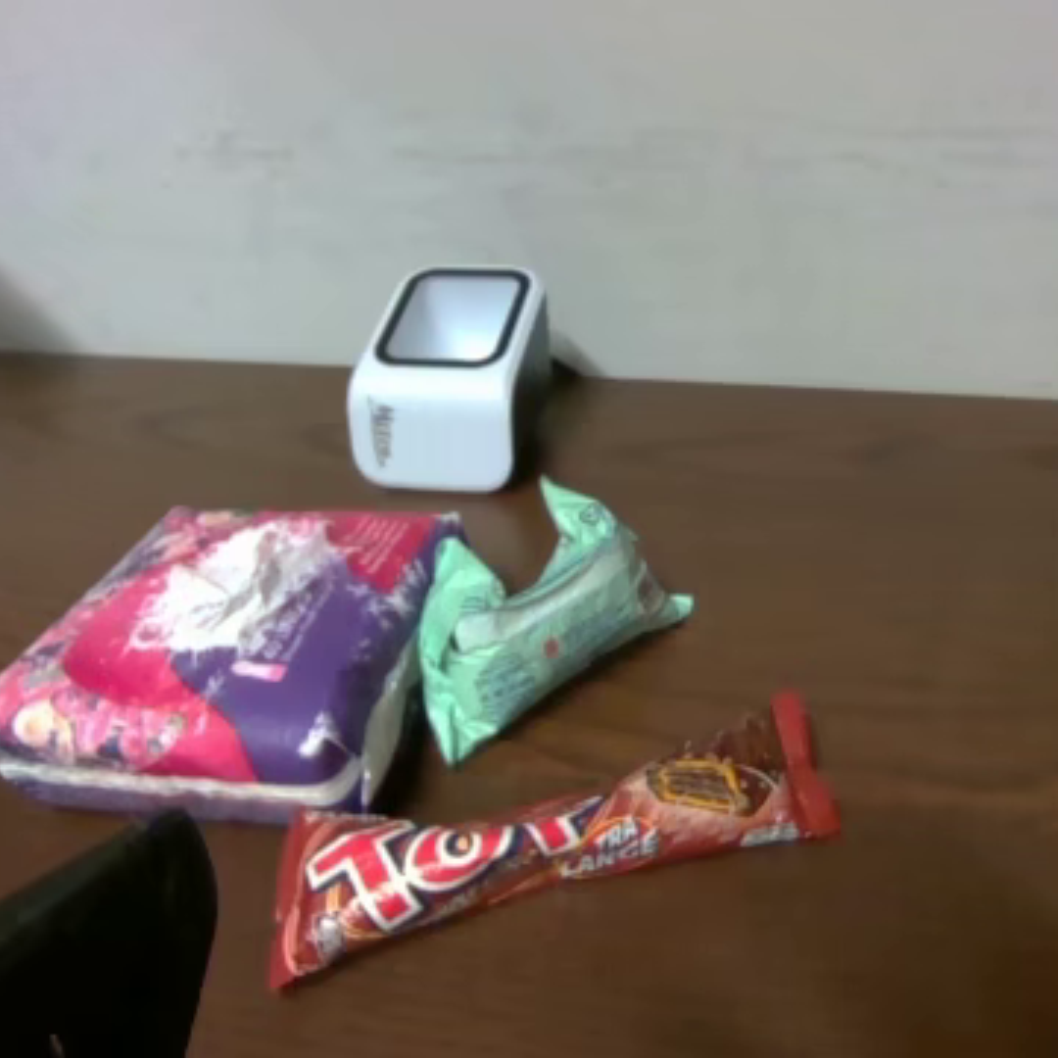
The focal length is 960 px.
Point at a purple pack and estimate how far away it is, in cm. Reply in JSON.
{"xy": [210, 689], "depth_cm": 28.8}
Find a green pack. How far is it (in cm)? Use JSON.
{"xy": [504, 645], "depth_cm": 32.7}
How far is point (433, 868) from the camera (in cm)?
26.9
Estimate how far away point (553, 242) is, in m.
0.583
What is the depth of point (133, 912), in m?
0.082
